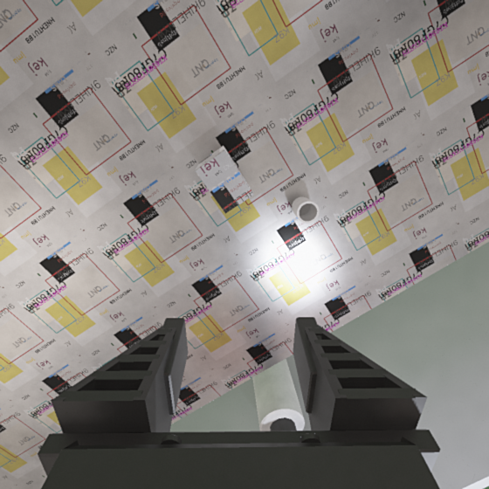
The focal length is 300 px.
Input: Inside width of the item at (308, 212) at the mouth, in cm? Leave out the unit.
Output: 2.6
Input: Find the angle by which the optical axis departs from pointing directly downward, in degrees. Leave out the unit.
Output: 21
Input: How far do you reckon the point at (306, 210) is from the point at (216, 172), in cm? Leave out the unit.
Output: 17.7
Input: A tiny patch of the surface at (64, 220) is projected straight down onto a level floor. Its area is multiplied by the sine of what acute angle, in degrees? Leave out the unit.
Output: 90
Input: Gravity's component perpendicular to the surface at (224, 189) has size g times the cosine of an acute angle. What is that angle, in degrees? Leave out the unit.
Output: 0
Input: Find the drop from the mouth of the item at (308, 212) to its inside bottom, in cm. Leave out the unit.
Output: 3.2
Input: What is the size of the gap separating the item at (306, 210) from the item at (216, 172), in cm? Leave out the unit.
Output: 7.6
